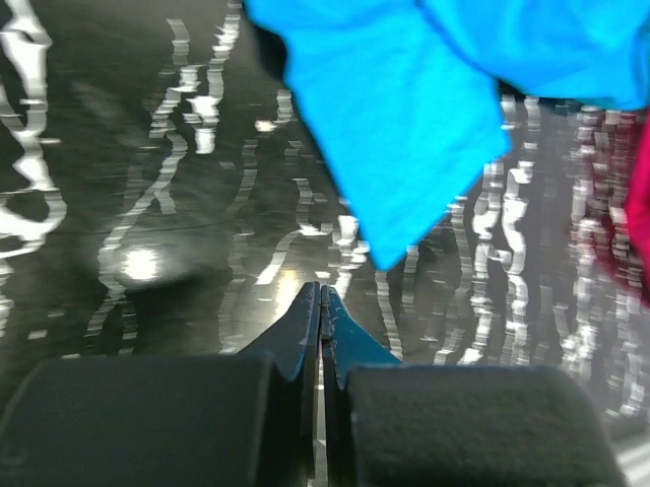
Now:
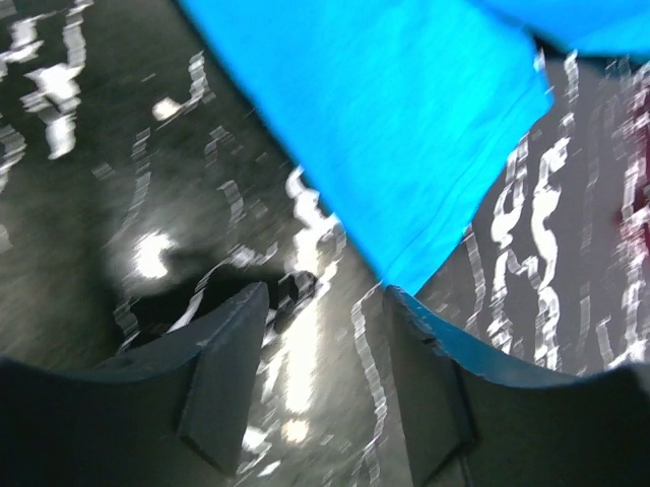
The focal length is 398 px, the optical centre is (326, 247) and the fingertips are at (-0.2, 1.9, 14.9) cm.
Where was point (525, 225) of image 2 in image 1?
[498, 224]
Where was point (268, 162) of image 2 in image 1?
[324, 167]
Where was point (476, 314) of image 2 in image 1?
[464, 287]
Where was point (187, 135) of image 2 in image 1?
[276, 143]
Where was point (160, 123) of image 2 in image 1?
[259, 133]
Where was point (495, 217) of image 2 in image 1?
[475, 215]
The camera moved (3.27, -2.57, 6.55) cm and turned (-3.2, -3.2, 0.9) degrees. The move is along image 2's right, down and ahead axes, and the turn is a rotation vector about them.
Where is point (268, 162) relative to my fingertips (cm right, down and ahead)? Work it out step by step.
Match in image 1: (324, 167)
Lens distortion: small
With the camera's turn undone = (324, 167) rotated by (3.2, 3.2, -0.9) degrees = (345, 143)
Disparity in x = 345 − 268 = 77 px
Pixels from centre = 345 − 326 = 19 px
Depth = (focal length × move right − pixels from centre × move ahead) / disparity = (398 × 3.27 − 19 × 6.55) / 77 = (1301.46 − 124.45) / 77 = 1177.01 / 77 = 15.3 cm
Right of the camera = (x − centre x) × depth / focal length = (268 − 326) × 15.3 / 398 = -2.2 cm
Down from the camera = (y − centre y) × depth / focal length = (162 − 247) × 15.3 / 398 = -3.3 cm
From the fingertips = (right, down, depth) − fingertips = (-2.2, -3.3, 15.3) − (-0.2, 1.9, 14.9) = (-2.0, -5.2, 0.4) cm
Would the fingertips close on that exact spot? no
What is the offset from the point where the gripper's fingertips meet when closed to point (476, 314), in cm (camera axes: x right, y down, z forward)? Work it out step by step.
Match in image 1: (464, 287)
Lens distortion: small
With the camera's turn undone = (464, 287) rotated by (3.2, 3.2, -0.9) degrees = (489, 263)
Disparity in y = 263 − 314 = -51 px
Pixels from centre = 263 − 247 = 16 px
Depth = (focal length × move down − pixels from centre × move ahead) / disparity = (398 × (-2.57) − 16 × 6.55) / (-51) = (-1022.86 − 104.8) / (-51) = -1127.66 / (-51) = 22.1 cm
Right of the camera = (x − centre x) × depth / focal length = (476 − 326) × 22.1 / 398 = 8.3 cm
Down from the camera = (y − centre y) × depth / focal length = (314 − 247) × 22.1 / 398 = 3.7 cm
From the fingertips = (right, down, depth) − fingertips = (8.3, 3.7, 22.1) − (-0.2, 1.9, 14.9) = (8.5, 1.8, 7.2) cm
Would the fingertips close on that exact spot? no
